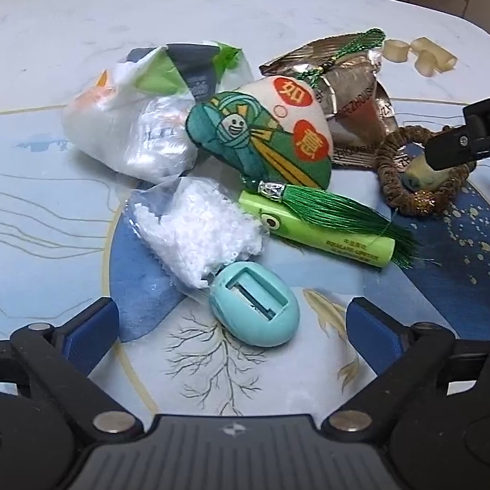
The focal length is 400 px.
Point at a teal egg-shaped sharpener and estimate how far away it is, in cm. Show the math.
Pixel: (253, 303)
Edge pixels: (221, 271), (289, 339)
Apparent span = sqrt((289 - 221)**2 + (339 - 271)**2) = 96 px
Real span ~ 3.9 cm
Distance = focal length * real span / apparent span = 400 * 3.9 / 96 = 16.2 cm
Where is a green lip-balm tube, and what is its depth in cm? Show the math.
Pixel: (373, 250)
Edge pixels: (241, 207), (392, 256)
Apparent span = sqrt((392 - 241)**2 + (256 - 207)**2) = 159 px
Real span ~ 7.8 cm
Distance = focal length * real span / apparent span = 400 * 7.8 / 159 = 19.6 cm
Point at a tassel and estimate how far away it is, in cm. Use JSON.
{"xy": [322, 208], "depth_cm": 18.9}
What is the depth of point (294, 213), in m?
0.191
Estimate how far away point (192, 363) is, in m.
0.155
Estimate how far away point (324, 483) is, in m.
0.045
